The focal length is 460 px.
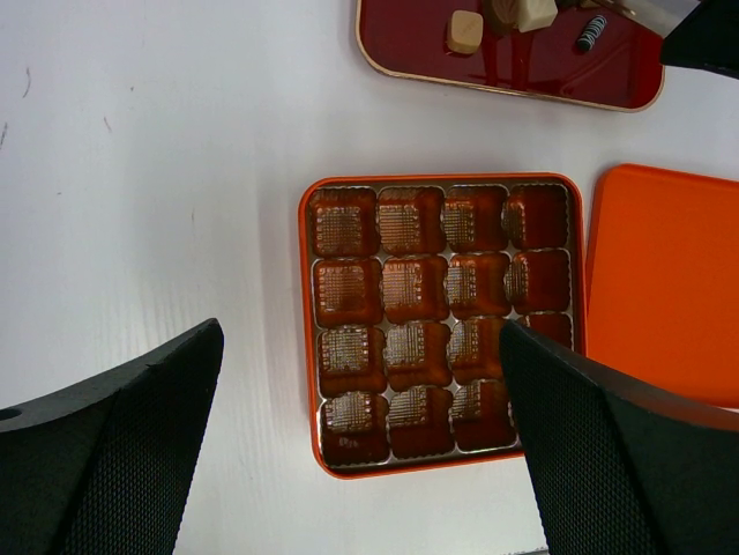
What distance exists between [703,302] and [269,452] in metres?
0.366

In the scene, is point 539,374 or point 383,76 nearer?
point 539,374

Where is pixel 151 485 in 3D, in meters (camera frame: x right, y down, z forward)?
(-0.049, 0.046, 0.101)

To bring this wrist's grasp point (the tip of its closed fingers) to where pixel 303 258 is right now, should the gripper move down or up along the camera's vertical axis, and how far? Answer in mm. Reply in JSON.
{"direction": "up", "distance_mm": 31}

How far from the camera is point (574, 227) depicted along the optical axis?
29.6 cm

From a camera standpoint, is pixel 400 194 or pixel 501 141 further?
pixel 501 141

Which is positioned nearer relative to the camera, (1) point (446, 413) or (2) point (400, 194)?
(2) point (400, 194)

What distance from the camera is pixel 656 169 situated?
35.6 cm

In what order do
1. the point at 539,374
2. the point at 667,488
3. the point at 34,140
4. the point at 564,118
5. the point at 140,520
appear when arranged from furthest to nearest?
the point at 564,118, the point at 34,140, the point at 539,374, the point at 140,520, the point at 667,488

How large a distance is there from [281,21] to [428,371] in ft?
0.864

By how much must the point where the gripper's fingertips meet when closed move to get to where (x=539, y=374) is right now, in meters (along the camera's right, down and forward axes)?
(0.047, 0.006, -0.033)

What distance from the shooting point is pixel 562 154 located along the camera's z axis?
1.142ft

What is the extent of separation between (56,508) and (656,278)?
407 millimetres

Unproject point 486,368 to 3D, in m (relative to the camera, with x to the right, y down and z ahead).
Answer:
(0.083, 0.063, 0.323)

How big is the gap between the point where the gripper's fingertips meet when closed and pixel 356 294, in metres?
0.164

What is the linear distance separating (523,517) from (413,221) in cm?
24.8

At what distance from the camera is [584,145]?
351 mm

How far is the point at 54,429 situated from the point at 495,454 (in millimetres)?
268

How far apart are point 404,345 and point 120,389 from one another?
0.240m

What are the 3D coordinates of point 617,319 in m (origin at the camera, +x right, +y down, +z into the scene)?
(0.196, 0.031, 0.358)

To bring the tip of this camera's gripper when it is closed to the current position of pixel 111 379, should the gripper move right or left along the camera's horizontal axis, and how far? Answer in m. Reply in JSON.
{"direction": "left", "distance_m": 0.052}

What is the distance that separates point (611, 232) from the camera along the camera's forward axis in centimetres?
35.5

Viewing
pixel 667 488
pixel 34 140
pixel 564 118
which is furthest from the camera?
pixel 564 118

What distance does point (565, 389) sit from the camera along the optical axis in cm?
10.2

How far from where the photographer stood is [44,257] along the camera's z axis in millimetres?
291

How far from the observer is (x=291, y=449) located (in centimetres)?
32.2

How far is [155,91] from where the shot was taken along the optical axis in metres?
0.298
